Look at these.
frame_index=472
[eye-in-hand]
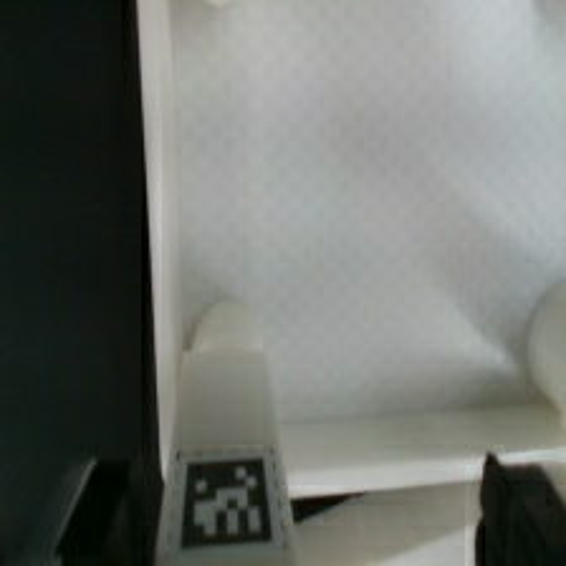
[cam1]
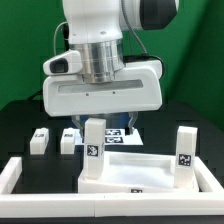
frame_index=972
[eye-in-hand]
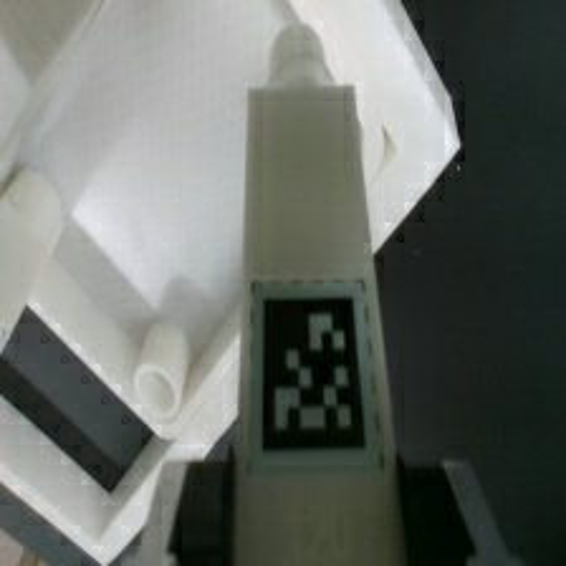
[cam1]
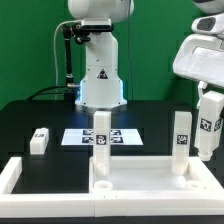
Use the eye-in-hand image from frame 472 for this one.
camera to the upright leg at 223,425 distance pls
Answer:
4.7 inches
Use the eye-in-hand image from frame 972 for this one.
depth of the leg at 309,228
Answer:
3.8 inches
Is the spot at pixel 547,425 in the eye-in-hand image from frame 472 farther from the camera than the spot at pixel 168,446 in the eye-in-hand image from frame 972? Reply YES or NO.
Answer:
NO
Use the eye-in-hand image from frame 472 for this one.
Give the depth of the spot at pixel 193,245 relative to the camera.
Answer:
6.8 inches
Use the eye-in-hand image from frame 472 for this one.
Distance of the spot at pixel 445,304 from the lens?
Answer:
7.5 inches
